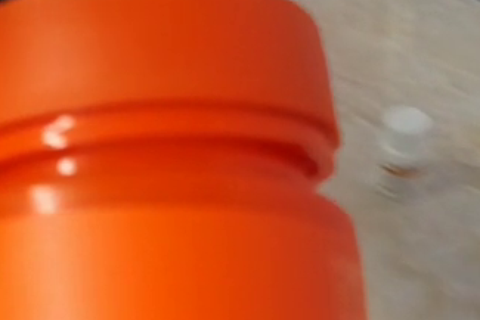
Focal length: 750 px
Find the true width of the tiny white bottle. (Unit: millimetres) Format: JSON
Answer:
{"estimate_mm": 34}
